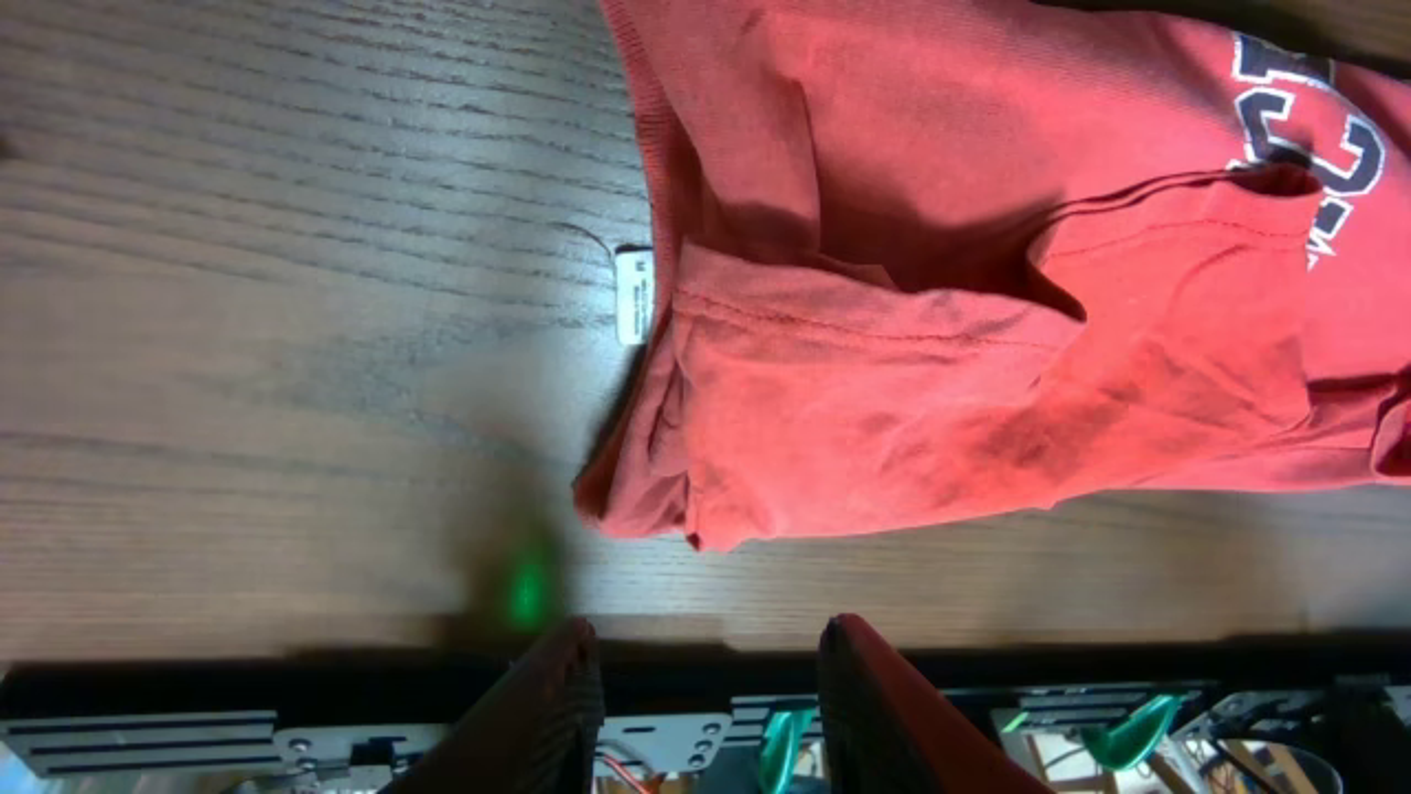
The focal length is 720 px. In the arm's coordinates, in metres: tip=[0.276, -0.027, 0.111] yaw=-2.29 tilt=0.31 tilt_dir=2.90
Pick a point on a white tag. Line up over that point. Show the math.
White tag: pixel (633, 263)
Spot straight below the gripper: (640, 213)
Gap right in the image ≈ -0.002 m
Gap up in the image ≈ -0.015 m
Image right, in the arm's axes = (cos(yaw), sin(yaw)) = (cos(-2.29), sin(-2.29)) = (-0.659, -0.752)
Image up, in the arm's axes = (-sin(yaw), cos(yaw)) = (0.752, -0.659)
Move = gap right * image right + gap up * image up = -0.002 * (-0.659, -0.752) + (-0.015) * (0.752, -0.659) = (-0.010, 0.011) m
New position = tip + move = (0.276, -0.027) + (-0.010, 0.011) = (0.266, -0.016) m
Length of the move = sqrt((-0.010)^2 + 0.011^2) = 0.015 m
Lined up already (within 0.02 m)? 0.015 < 0.02, so yes
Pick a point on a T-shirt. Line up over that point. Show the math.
T-shirt: pixel (1030, 219)
Spot straight below the gripper: (640, 213)
Gap right in the image ≈ 0.101 m
Gap up in the image ≈ 0.000 m
Image right, in the arm's axes = (cos(yaw), sin(yaw)) = (cos(-2.29), sin(-2.29)) = (-0.659, -0.752)
Image up, in the arm's axes = (-sin(yaw), cos(yaw)) = (0.752, -0.659)
Move = gap right * image right + gap up * image up = 0.101 * (-0.659, -0.752) + 0.000 * (0.752, -0.659) = (-0.067, -0.076) m
New position = tip + move = (0.276, -0.027) + (-0.067, -0.076) = (0.209, -0.103) m
Length of the move = sqrt((-0.067)^2 + (-0.076)^2) = 0.101 m
Lined up already (within 0.02 m)? 0.101 >= 0.02, so no
